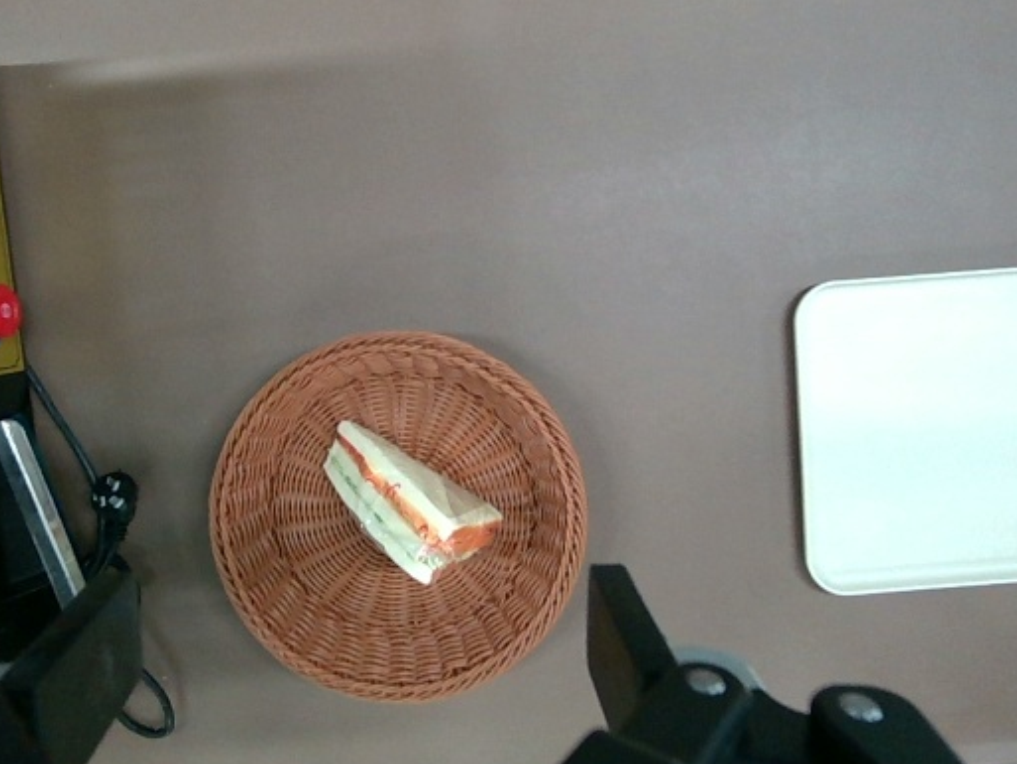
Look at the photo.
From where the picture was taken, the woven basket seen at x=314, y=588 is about 639 mm away.
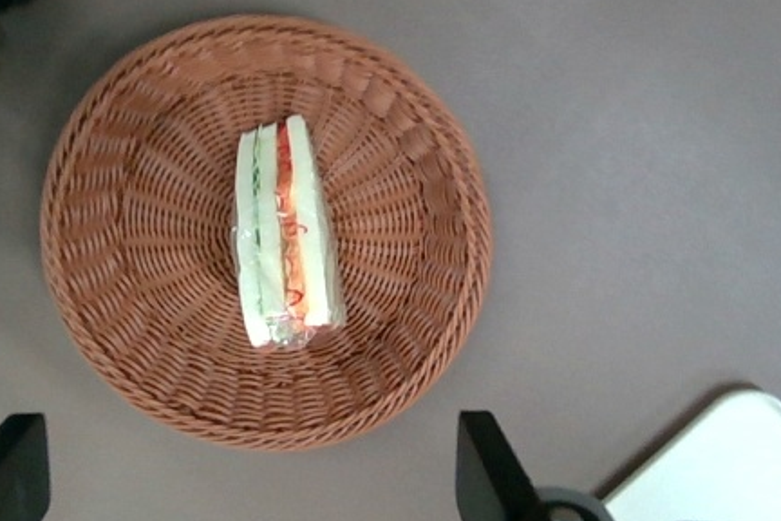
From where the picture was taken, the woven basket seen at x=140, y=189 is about 490 mm away.
